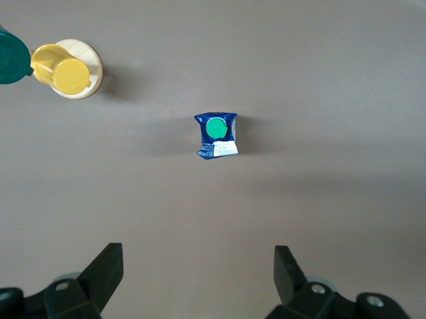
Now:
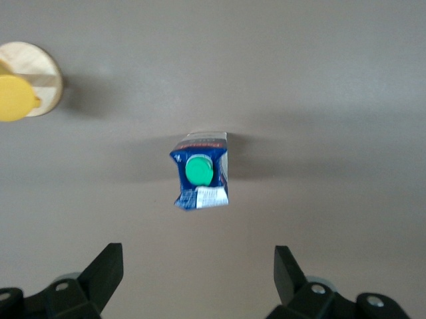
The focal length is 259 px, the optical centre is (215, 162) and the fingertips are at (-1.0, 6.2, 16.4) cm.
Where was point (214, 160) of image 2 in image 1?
[227, 121]
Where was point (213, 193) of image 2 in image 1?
[226, 146]
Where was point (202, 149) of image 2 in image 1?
[218, 114]
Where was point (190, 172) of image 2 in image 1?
[210, 129]
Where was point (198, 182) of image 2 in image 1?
[215, 136]
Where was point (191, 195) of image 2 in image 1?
[209, 147]
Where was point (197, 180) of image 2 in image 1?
[214, 134]
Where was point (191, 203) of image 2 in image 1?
[209, 153]
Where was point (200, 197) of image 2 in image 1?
[216, 148]
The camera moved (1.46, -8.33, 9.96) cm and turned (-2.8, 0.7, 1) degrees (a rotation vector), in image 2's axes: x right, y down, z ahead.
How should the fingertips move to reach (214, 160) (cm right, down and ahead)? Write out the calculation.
Same point in image 1: (227, 121)
Lens distortion: small
With the camera's turn undone = (227, 121) rotated by (2.8, -0.7, -1) degrees = (223, 108)
Shift in y = 108 - 160 = -52 px
Pixels from centre = 108 - 162 = -54 px
Depth = (focal length * move down - pixels from centre * move ahead) / shift = (259 * (-8.33) - (-54) * 9.96) / (-52) = (-2157.47 - (-537.84)) / (-52) = -1619.63 / (-52) = 31.1 cm
Right of the camera = (x - centre x) * depth / focal length = (214 - 215) * 31.1 / 259 = -0.1 cm
Down from the camera = (y - centre y) * depth / focal length = (160 - 162) * 31.1 / 259 = -0.2 cm
From the fingertips = (right, down, depth) - fingertips = (-0.1, -0.2, 31.1) - (-1.0, 6.2, 16.4) = (0.9, -6.4, 14.7) cm
Between the fingers? no
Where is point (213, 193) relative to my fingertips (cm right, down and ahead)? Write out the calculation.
Same point in image 1: (226, 146)
Lens distortion: small
With the camera's turn undone = (226, 146) rotated by (2.8, -0.7, -1) degrees = (222, 133)
Shift in y = 133 - 193 = -60 px
Pixels from centre = 133 - 162 = -29 px
Depth = (focal length * move down - pixels from centre * move ahead) / shift = (259 * (-8.33) - (-29) * 9.96) / (-60) = (-2157.47 - (-288.84)) / (-60) = -1868.63 / (-60) = 31.1 cm
Right of the camera: about -0.1 cm
Down from the camera: about 3.8 cm
From the fingertips = (right, down, depth) - fingertips = (-0.1, 3.8, 31.1) - (-1.0, 6.2, 16.4) = (0.9, -2.4, 14.7) cm
Between the fingers? no
